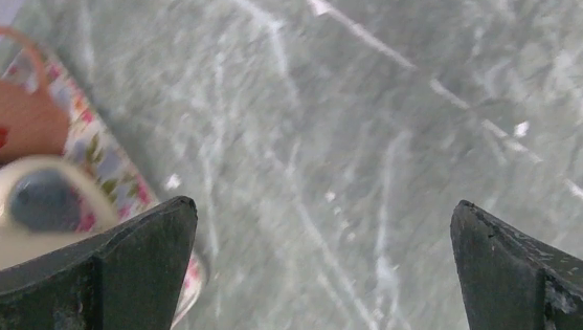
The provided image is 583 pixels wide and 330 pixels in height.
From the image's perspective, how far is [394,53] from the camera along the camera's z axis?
29.4 centimetres

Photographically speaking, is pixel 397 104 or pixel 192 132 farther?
pixel 192 132

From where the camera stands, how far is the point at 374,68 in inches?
11.80

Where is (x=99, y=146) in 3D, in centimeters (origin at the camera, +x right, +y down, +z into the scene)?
(-16.3, -1.7, 40.7)

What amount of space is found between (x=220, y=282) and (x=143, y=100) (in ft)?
0.542

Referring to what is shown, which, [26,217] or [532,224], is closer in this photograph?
[532,224]

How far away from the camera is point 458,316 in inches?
10.40

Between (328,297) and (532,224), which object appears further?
(328,297)

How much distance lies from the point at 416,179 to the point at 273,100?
0.120 m

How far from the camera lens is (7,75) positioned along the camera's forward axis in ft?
1.488

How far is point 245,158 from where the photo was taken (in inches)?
13.46

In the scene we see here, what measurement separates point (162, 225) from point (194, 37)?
277 mm

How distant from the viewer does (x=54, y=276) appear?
0.088 metres

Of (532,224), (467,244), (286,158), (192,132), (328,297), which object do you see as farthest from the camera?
(192,132)

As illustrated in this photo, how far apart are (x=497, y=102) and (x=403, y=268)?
0.118m

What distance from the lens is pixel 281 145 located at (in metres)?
0.328

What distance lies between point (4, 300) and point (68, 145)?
1.266 feet

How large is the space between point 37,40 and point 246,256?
1.023 ft

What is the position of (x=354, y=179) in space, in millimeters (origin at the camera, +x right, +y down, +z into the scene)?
(43, 10, 301)

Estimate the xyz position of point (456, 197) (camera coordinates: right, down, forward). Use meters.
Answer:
(0.102, 0.020, 0.269)

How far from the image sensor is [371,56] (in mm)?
301

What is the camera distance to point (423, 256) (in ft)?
0.906

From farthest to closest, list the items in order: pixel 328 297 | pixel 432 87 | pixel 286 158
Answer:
pixel 286 158, pixel 328 297, pixel 432 87
